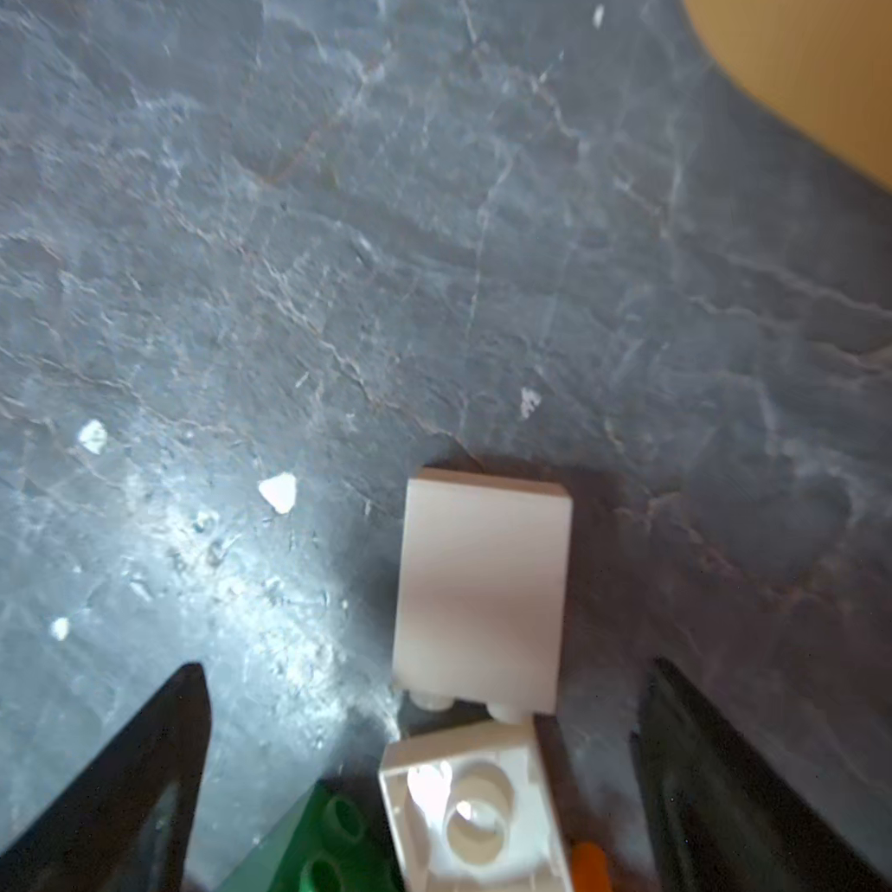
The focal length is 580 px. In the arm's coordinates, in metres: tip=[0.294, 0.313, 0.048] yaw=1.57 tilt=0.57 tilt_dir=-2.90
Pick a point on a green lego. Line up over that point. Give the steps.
Green lego: pixel (317, 862)
Where the gripper would land: (431, 663)
Error right in the image: about -0.021 m
Error up in the image: about -0.035 m
Image right, in the arm's axes = (cos(yaw), sin(yaw)) = (cos(1.57), sin(1.57)) = (0.001, 1.000)
Image up, in the arm's axes = (-sin(yaw), cos(yaw)) = (-1.000, 0.001)
Move = error right * image right + error up * image up = -0.021 * (0.001, 1.000) + (-0.035) * (-1.000, 0.001) = (0.035, -0.021) m
Target = tip + move = (0.294, 0.313) + (0.035, -0.021) = (0.329, 0.292) m
Distance to move = sqrt(0.035^2 + (-0.021)^2) = 0.041 m
Lined up before the move (within 0.02 m)? 0.041 >= 0.02, so no
